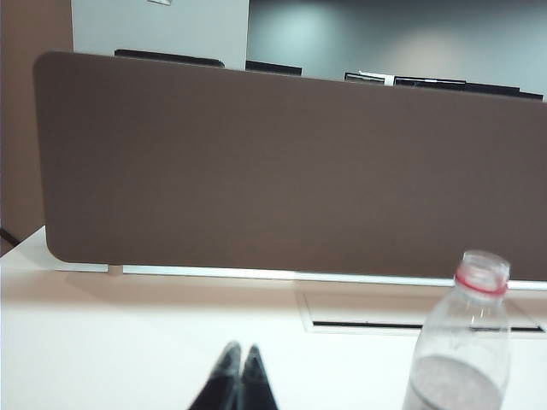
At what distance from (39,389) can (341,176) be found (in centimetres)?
48.8

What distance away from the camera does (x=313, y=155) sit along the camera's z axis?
62.0cm

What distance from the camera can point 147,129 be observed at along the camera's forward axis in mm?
586

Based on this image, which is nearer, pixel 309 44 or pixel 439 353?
pixel 439 353

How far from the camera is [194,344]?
0.511 metres

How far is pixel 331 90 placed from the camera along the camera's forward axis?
0.586 meters

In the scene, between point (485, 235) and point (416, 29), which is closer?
point (485, 235)

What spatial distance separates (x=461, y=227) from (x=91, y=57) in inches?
25.71

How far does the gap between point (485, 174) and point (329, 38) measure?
4.701 meters

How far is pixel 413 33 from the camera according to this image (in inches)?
187.35

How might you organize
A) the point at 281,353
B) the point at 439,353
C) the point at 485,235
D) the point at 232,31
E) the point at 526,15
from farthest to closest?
the point at 526,15
the point at 232,31
the point at 485,235
the point at 281,353
the point at 439,353

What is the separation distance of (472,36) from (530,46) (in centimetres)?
66.6

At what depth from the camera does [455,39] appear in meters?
4.688

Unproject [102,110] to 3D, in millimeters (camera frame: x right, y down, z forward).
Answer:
(-261, -140, 571)

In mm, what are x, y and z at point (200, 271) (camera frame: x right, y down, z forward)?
(-142, 116, 687)

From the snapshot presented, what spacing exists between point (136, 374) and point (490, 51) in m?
5.370

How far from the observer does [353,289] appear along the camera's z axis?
69.0 cm

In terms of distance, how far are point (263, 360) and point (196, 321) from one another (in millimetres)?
124

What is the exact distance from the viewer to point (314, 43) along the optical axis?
4.916 m

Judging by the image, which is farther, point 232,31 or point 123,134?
point 232,31

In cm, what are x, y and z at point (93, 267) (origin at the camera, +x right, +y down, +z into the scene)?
(-32.3, 10.7, 67.2)

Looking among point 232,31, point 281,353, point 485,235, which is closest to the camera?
point 281,353

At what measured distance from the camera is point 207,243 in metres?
0.663
